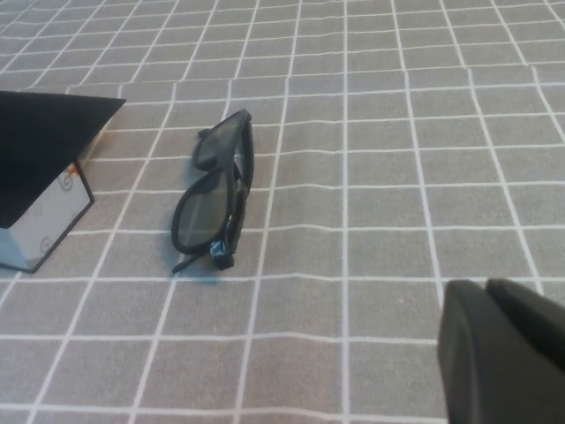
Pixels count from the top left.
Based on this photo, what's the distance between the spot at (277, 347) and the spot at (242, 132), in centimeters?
16.8 cm

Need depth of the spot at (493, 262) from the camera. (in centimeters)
29.3 cm

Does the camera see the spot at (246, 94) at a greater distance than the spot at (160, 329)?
yes

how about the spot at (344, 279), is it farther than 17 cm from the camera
yes

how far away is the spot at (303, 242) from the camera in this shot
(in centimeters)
31.5 cm

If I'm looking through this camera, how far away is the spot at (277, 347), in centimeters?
26.3 cm

